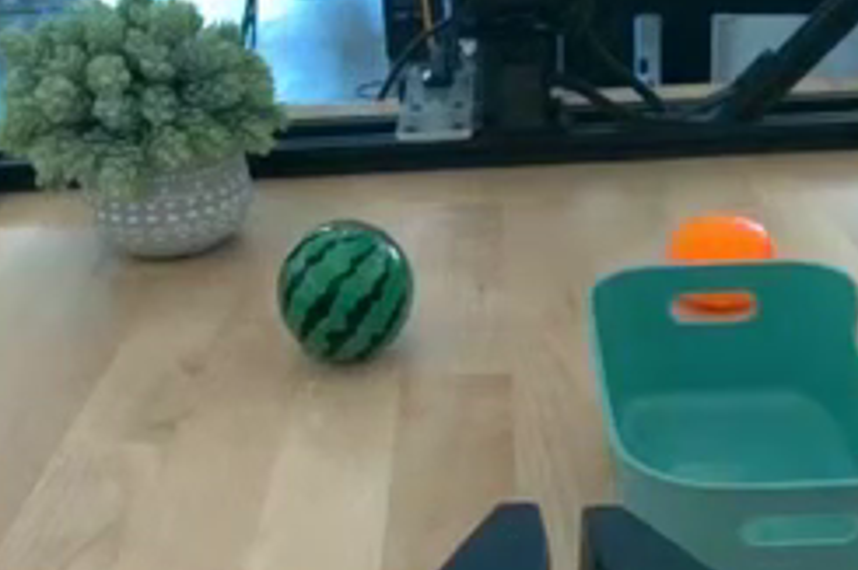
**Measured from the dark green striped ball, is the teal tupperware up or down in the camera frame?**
down

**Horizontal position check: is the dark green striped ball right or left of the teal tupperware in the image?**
left

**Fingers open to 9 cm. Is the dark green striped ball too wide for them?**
nope

